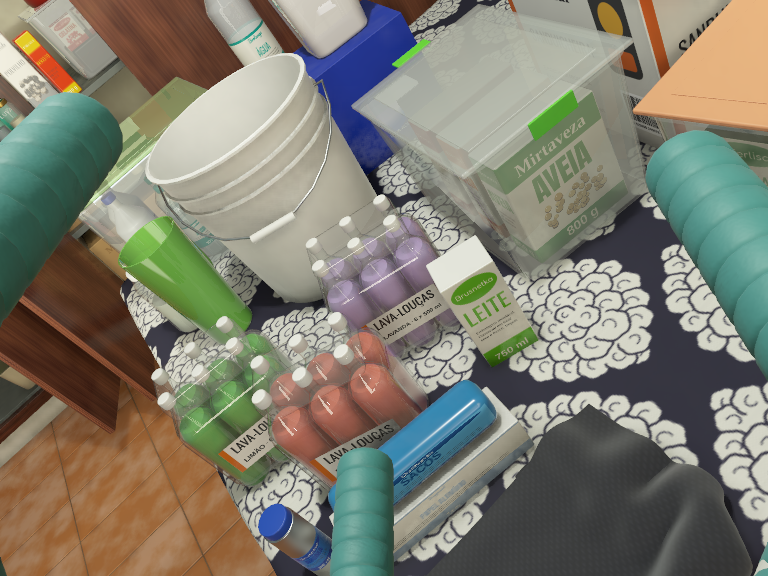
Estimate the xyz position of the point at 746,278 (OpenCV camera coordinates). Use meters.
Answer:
(0.045, -0.001, 0.083)

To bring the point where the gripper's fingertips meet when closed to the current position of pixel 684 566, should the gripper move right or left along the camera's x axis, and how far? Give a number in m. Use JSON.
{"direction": "right", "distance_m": 0.268}

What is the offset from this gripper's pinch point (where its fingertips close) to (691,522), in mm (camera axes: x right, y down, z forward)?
(285, 218, 485)

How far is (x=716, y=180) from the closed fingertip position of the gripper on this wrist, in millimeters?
61

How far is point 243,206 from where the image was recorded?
1037 mm

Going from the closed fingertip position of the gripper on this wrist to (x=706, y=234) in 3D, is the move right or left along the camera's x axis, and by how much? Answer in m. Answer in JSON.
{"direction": "right", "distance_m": 0.046}

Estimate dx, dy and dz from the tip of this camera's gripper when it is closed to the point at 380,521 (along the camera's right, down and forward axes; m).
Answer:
(0.000, 0.054, 0.018)

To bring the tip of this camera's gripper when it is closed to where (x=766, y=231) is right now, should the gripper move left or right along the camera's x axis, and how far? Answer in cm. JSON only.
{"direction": "right", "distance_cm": 5.0}

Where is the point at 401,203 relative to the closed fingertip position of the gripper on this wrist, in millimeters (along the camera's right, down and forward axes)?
(35, -160, 1148)

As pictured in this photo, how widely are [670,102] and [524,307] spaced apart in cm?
33.1

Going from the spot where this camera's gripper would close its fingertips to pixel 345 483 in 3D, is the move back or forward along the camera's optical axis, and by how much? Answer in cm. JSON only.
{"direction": "forward", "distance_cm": 2.5}

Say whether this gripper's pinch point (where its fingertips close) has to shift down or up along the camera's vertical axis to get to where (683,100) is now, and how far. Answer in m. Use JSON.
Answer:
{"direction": "up", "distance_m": 0.209}

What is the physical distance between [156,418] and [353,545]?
7.162 feet

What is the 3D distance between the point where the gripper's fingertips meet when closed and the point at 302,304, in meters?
1.103

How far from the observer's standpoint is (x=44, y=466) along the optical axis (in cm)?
230.5

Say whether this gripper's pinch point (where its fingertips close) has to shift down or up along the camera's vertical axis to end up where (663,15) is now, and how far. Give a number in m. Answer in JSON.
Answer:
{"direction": "up", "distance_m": 0.346}

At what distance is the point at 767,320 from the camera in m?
0.079

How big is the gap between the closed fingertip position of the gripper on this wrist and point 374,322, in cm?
81.0

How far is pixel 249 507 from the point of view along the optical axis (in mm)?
969

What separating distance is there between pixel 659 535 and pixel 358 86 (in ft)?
3.196
